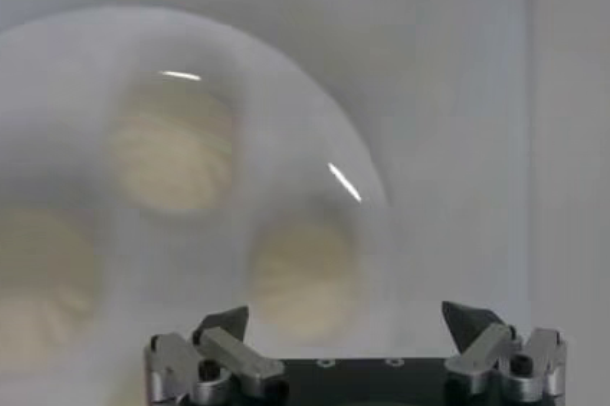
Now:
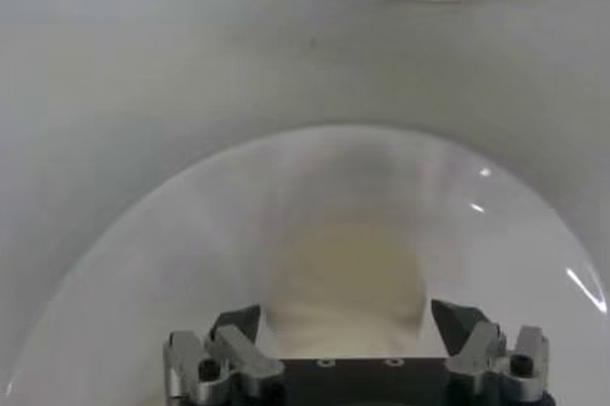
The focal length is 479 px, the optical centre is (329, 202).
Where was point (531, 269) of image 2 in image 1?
[335, 156]
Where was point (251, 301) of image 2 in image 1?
[99, 144]
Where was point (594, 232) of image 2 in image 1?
[387, 140]
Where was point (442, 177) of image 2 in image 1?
[268, 71]
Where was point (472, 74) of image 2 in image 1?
[299, 5]
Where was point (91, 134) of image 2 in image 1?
out of view
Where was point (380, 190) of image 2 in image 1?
[218, 73]
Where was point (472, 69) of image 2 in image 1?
[299, 2]
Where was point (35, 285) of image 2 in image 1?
out of view
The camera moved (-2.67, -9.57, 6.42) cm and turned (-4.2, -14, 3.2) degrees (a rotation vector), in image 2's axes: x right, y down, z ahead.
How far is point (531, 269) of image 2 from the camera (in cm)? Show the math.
Match in image 1: (335, 156)
Lens distortion: small
Corrected for the turn = (335, 156) rotated by (4.2, 14, -3.2) degrees = (452, 114)
Parallax in y = 114 − 269 = -155 px
Pixels from centre = 114 − 202 = -88 px
Depth = (focal length × move down − pixels from centre × move ahead) / parallax = (479 × (-9.57) − (-88) × 6.42) / (-155) = (-4584.03 − (-564.96)) / (-155) = -4019.07 / (-155) = 25.9 cm
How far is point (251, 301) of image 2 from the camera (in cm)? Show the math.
Match in image 1: (99, 144)
Lens distortion: small
Corrected for the turn = (99, 144) rotated by (4.2, 14, -3.2) degrees = (225, 123)
Parallax in y = 123 − 301 = -178 px
Pixels from centre = 123 − 202 = -79 px
Depth = (focal length × move down − pixels from centre × move ahead) / parallax = (479 × (-9.57) − (-79) × 6.42) / (-178) = (-4584.03 − (-507.18)) / (-178) = -4076.85 / (-178) = 22.9 cm
